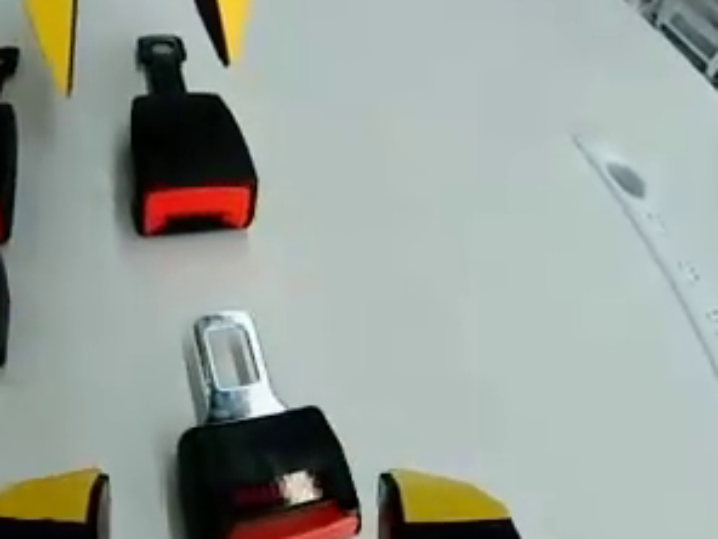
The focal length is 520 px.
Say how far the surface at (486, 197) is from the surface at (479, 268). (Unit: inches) 2.3 inches
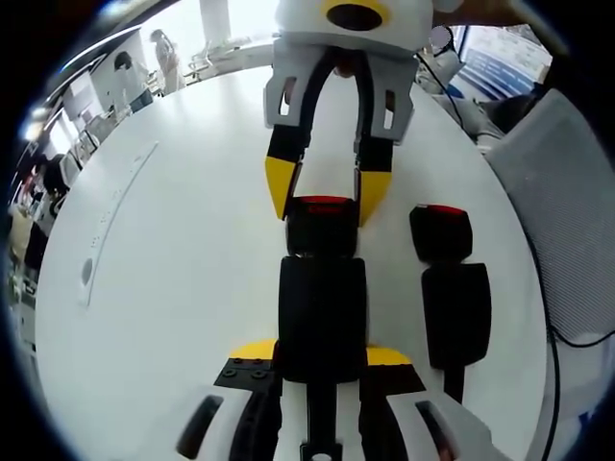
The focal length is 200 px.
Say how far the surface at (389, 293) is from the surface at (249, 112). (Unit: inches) 12.4 inches
